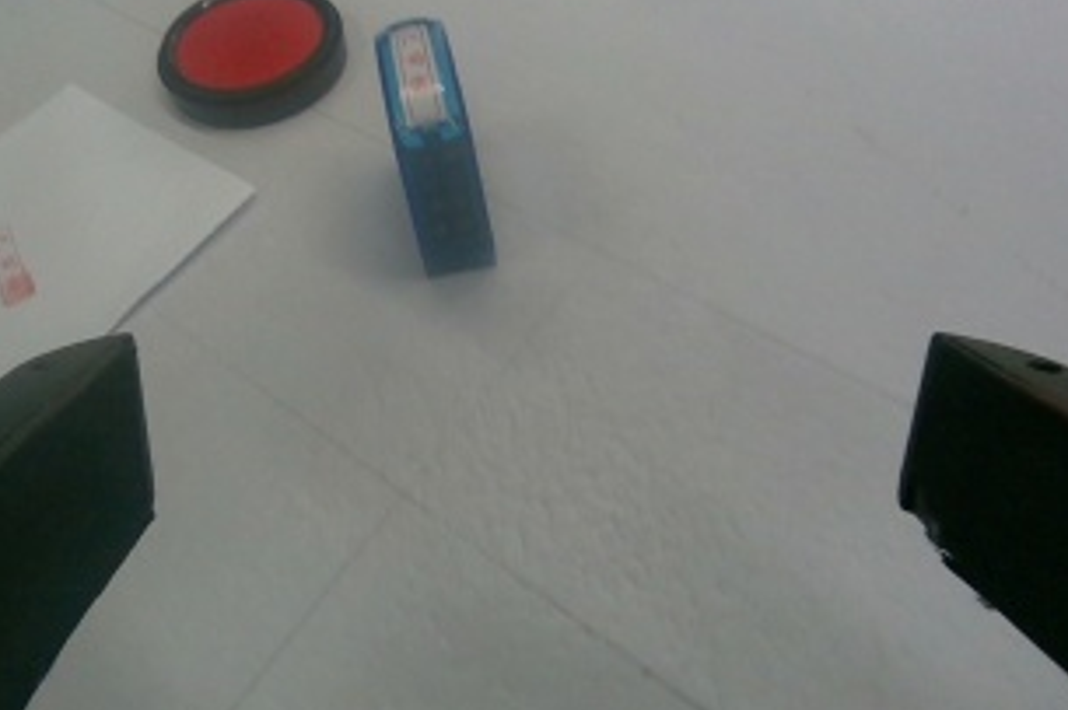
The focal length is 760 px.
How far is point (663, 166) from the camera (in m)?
0.242
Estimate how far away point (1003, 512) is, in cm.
7.7
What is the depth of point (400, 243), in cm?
23.6
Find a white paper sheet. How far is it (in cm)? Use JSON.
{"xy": [5, 271], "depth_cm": 24.5}
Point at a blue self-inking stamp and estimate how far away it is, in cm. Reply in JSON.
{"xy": [421, 99], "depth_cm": 18.8}
